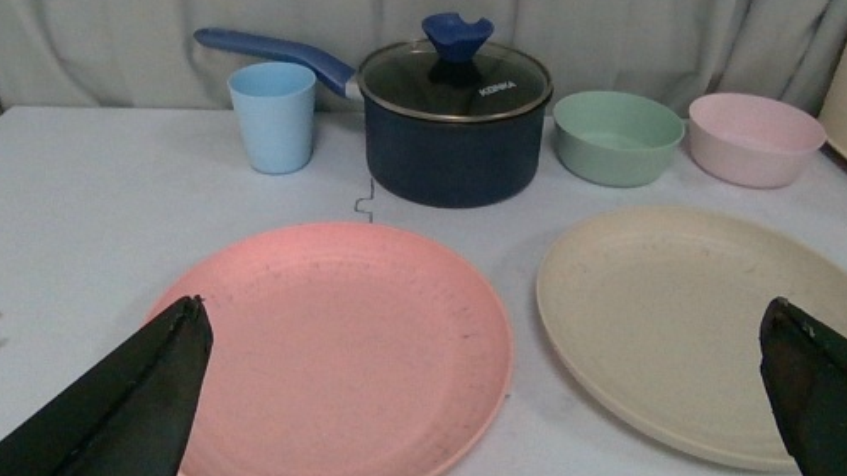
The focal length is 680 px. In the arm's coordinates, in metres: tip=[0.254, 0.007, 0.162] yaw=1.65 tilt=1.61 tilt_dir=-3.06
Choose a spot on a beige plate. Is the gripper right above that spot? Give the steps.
Beige plate: pixel (715, 327)
Spot straight below the gripper: below the image
Gap right in the image ≈ 0.207 m
Gap up in the image ≈ 0.265 m
Image right, in the arm's axes = (cos(yaw), sin(yaw)) = (cos(1.65), sin(1.65)) = (-0.079, 0.997)
Image up, in the arm's axes = (-sin(yaw), cos(yaw)) = (-0.997, -0.079)
Move = gap right · image right + gap up · image up = 0.207 · (-0.079, 0.997) + 0.265 · (-0.997, -0.079) = (-0.281, 0.185) m
Target = tip + move = (0.254, 0.007) + (-0.281, 0.185) = (-0.027, 0.192) m
Distance to move = √((-0.281)² + 0.185²) = 0.336 m
Lined up (within 0.02 m)? 0.336 ≥ 0.02, so no
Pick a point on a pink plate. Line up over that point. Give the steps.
Pink plate: pixel (336, 359)
Spot straight below the gripper: below the image
Gap right in the image ≈ -0.044 m
Gap up in the image ≈ 0.239 m
Image right, in the arm's axes = (cos(yaw), sin(yaw)) = (cos(1.65), sin(1.65)) = (-0.079, 0.997)
Image up, in the arm's axes = (-sin(yaw), cos(yaw)) = (-0.997, -0.079)
Move = gap right · image right + gap up · image up = -0.044 · (-0.079, 0.997) + 0.239 · (-0.997, -0.079) = (-0.235, -0.063) m
Target = tip + move = (0.254, 0.007) + (-0.235, -0.063) = (0.019, -0.056) m
Distance to move = √((-0.235)² + (-0.063)²) = 0.243 m
Lined up to begin with (within 0.02 m)? 0.243 ≥ 0.02, so no
